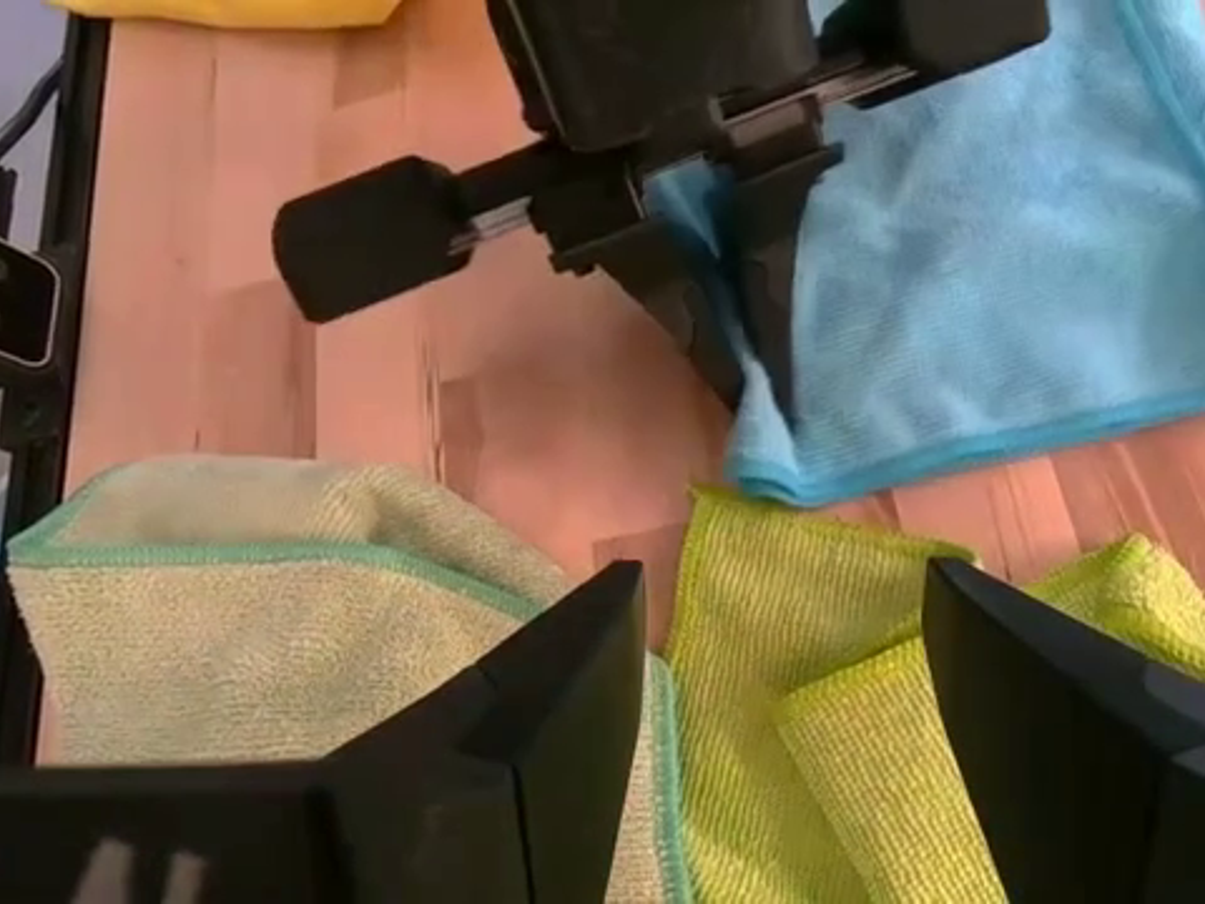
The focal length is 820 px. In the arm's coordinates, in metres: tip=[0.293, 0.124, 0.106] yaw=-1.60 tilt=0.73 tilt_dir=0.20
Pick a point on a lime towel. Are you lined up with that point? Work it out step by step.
Lime towel: pixel (879, 679)
Spot straight below the gripper: (841, 663)
Offset right in the picture ≈ 0.009 m
Offset up in the picture ≈ -0.004 m
Picture right, in the arm's axes = (cos(yaw), sin(yaw)) = (cos(-1.60), sin(-1.60)) = (-0.029, -1.000)
Picture up, in the arm's axes = (-sin(yaw), cos(yaw)) = (1.000, -0.029)
Move = offset right * picture right + offset up * picture up = 0.009 * (-0.029, -1.000) + (-0.004) * (1.000, -0.029) = (-0.004, -0.009) m
Target = tip + move = (0.293, 0.124) + (-0.004, -0.009) = (0.289, 0.115) m
Length of the move = sqrt((-0.004)^2 + (-0.009)^2) = 0.010 m
Lined up (within 0.02 m)? 0.010 < 0.02, so yes
